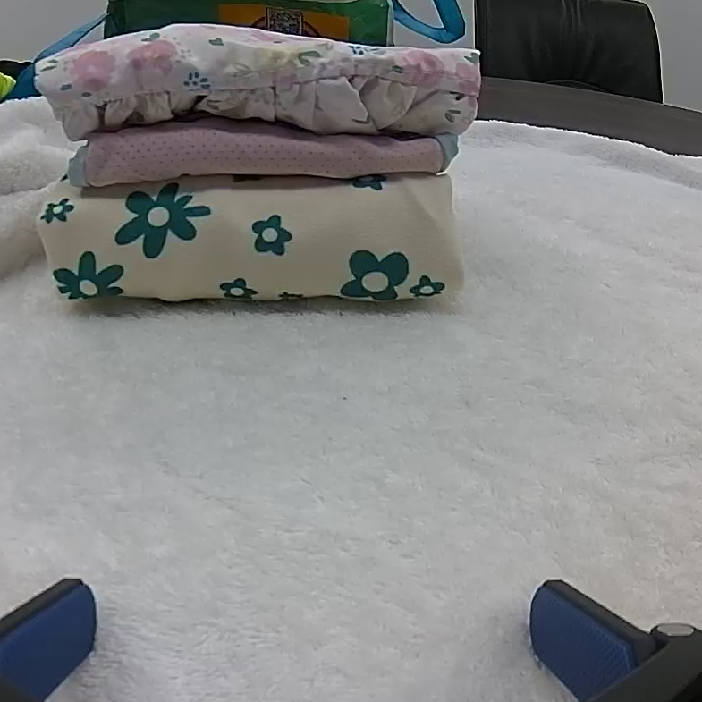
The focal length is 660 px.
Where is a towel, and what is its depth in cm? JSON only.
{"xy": [686, 376], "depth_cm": 23.1}
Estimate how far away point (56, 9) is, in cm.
198.7
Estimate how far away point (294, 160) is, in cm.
22.9
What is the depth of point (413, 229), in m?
0.239
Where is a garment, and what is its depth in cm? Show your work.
Pixel: (269, 238)
Opposite edges: (249, 179), (251, 300)
Size in pixels = sqrt((251 - 249)^2 + (300 - 179)^2) = 121 px
Actual size: about 4.7 cm
Depth = focal length * actual size / size in pixels = 660 * 4.7 / 121 = 25.6 cm
